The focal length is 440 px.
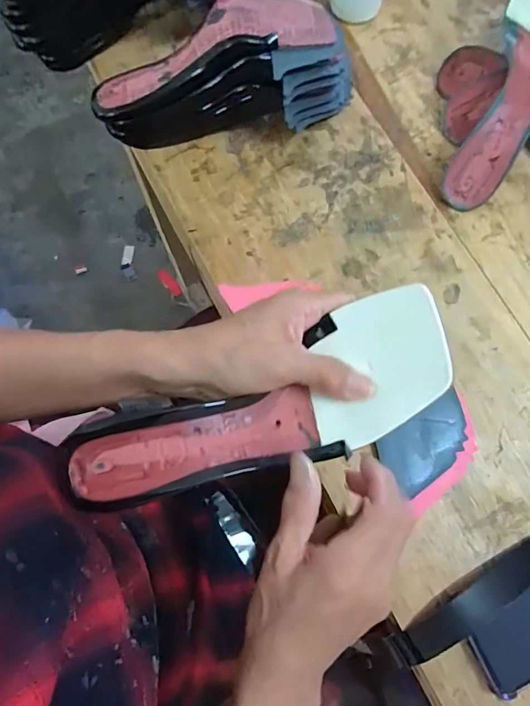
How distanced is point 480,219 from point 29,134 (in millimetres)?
1311

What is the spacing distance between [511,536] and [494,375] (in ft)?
0.468

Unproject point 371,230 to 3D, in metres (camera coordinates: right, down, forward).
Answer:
(0.108, -0.121, 0.442)

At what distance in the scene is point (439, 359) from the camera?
0.254m

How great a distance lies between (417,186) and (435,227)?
1.96 inches

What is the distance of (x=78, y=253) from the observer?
3.925ft

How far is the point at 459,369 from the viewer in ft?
1.320

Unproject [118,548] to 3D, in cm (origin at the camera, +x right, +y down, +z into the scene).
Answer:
(-10.7, 14.5, 32.0)

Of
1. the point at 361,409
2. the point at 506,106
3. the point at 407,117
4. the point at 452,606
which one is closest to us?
the point at 361,409

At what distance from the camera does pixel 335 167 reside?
18.20 inches

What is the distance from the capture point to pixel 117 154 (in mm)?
1224

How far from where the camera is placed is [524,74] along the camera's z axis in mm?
425

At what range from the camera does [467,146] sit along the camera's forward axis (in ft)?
1.424

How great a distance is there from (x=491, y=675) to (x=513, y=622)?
0.044 metres

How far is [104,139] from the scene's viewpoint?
4.108ft

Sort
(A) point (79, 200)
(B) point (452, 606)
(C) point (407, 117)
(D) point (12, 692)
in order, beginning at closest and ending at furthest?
(D) point (12, 692) → (B) point (452, 606) → (C) point (407, 117) → (A) point (79, 200)

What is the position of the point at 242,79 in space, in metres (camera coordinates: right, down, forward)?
(-0.018, -0.246, 0.410)

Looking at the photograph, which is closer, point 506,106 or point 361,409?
point 361,409

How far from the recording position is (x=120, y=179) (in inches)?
47.40

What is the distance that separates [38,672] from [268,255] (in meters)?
0.360

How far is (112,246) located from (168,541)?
0.963 metres

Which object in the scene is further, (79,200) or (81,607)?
(79,200)

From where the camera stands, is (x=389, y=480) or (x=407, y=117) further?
(x=407, y=117)
